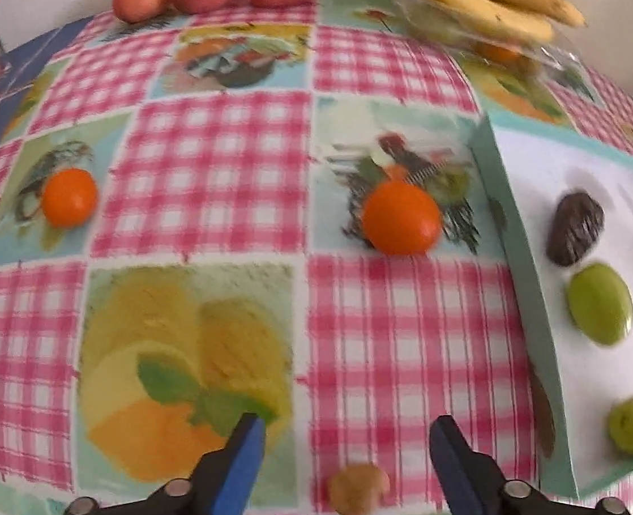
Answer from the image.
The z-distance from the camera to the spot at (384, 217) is 15.9 centimeters.
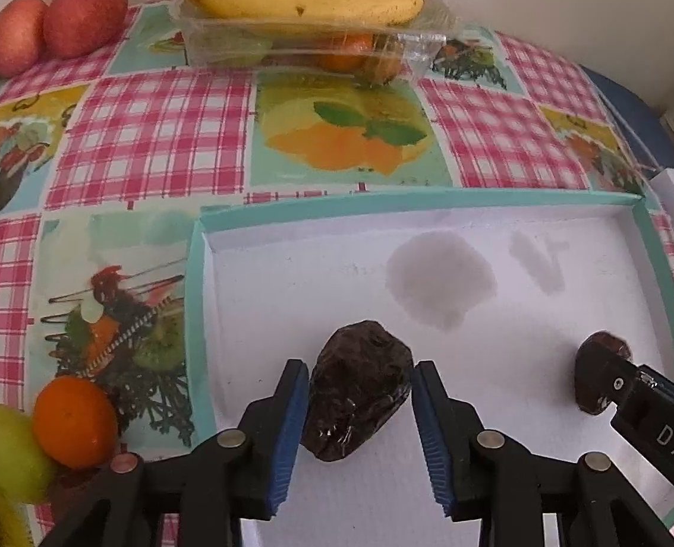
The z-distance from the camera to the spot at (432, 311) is 16.4 centimeters.
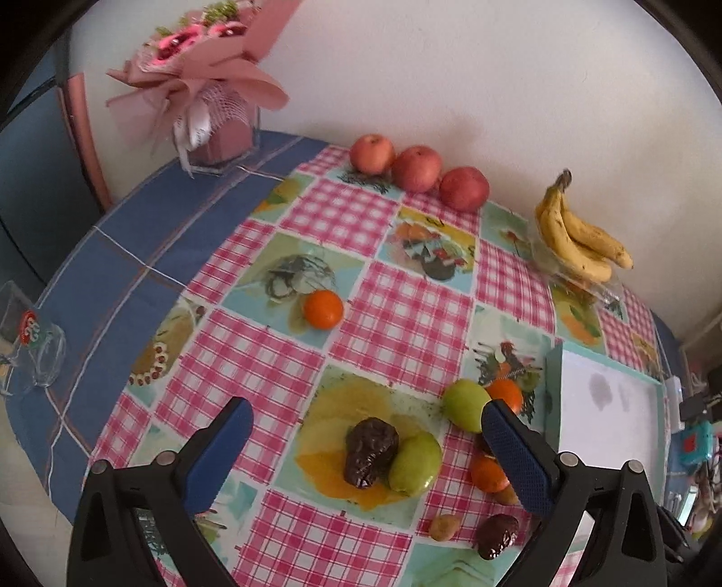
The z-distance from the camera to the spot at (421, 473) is 16.7 centimeters.
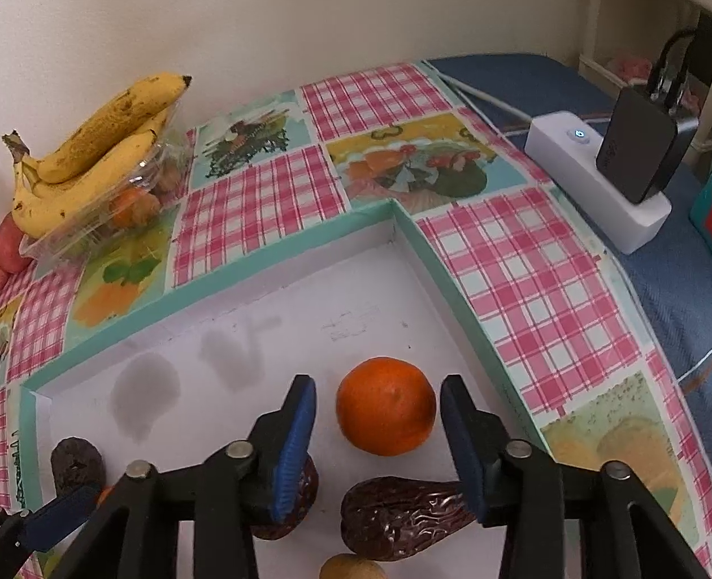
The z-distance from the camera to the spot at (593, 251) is 16.8 centimeters.
